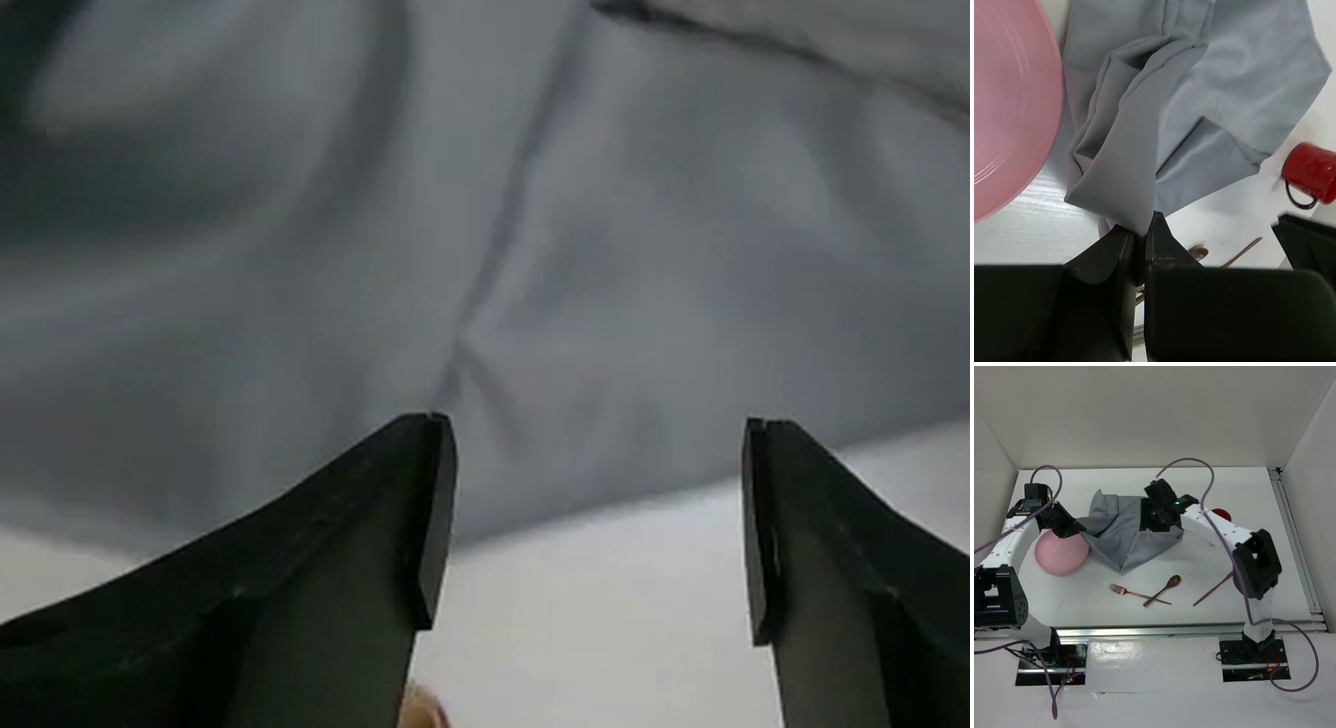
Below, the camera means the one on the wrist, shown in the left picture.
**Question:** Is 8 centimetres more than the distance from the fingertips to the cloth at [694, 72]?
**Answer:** no

